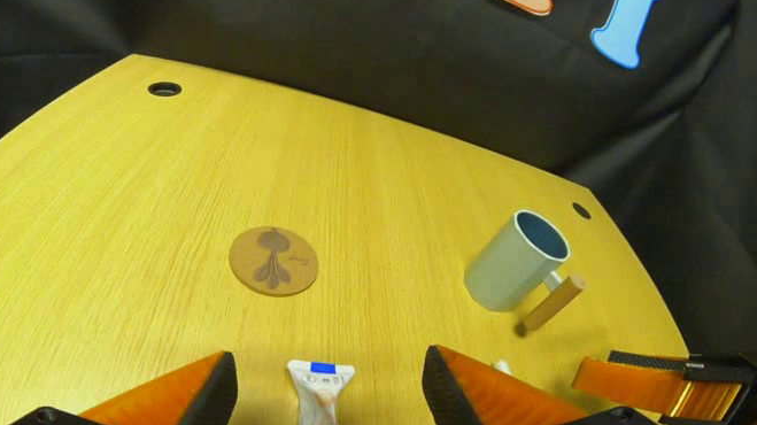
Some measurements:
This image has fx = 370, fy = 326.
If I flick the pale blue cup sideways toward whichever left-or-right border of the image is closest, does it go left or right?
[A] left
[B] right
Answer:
B
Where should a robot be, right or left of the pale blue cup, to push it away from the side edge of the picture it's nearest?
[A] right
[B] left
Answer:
A
